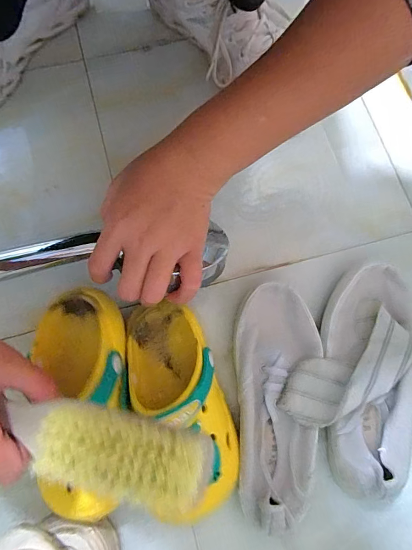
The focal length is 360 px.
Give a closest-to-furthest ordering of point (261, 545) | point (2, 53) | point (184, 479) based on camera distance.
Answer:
1. point (184, 479)
2. point (261, 545)
3. point (2, 53)

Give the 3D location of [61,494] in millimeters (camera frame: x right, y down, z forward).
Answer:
(-108, 165, 273)

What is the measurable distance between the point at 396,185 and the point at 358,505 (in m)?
0.314

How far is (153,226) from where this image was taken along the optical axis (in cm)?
26.0

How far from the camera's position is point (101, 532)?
0.937 feet

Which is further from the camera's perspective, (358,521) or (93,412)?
(358,521)

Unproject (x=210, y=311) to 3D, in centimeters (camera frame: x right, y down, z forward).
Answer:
(0.5, 3.5, 35.5)

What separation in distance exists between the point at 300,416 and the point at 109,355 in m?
0.165

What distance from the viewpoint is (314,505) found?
0.309 m

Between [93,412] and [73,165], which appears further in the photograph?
[73,165]

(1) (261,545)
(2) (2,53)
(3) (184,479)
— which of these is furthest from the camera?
(2) (2,53)

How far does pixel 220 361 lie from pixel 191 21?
0.343 meters

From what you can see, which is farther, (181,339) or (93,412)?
(181,339)

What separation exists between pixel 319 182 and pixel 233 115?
185mm

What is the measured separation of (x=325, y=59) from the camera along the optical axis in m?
0.220

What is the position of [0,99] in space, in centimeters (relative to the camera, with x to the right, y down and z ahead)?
(-22.8, -19.5, 40.3)

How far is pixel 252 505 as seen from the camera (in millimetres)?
290

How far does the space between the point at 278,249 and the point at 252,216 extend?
4.5 cm

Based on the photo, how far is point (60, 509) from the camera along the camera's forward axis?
269mm

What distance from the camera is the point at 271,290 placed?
334mm

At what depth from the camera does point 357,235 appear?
377 millimetres

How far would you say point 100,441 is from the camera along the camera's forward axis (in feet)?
0.624
